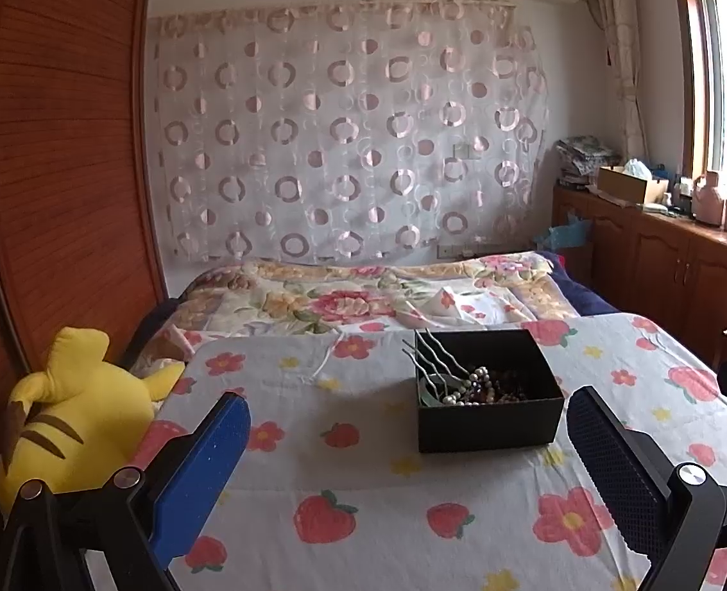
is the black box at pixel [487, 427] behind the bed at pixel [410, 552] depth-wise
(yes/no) Yes
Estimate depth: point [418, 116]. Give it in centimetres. About 198.6 cm
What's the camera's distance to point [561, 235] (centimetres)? About 182.7 cm
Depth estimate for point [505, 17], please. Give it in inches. About 69.0 in
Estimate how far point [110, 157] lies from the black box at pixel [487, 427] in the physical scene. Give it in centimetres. About 117.9 cm
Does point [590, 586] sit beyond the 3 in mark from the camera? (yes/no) Yes
